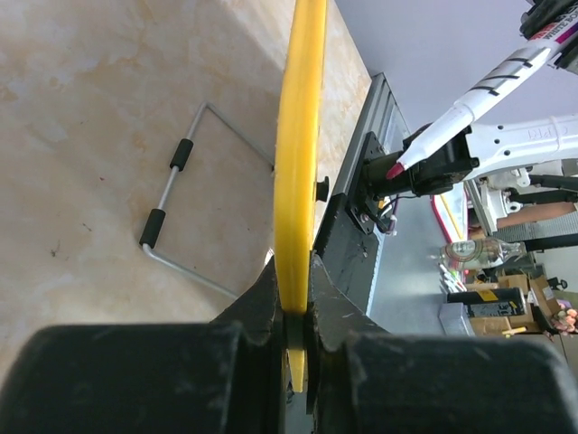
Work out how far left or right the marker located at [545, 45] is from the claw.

Taken left-right from the claw, the marker located at [545, 45] is located 3.3 inches right.

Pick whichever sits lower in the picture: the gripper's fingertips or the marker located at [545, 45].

The gripper's fingertips are lower in the picture.

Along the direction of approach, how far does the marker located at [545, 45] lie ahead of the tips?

For the fingertips to be even with the marker located at [545, 45], the arm must advance 1.5 inches.

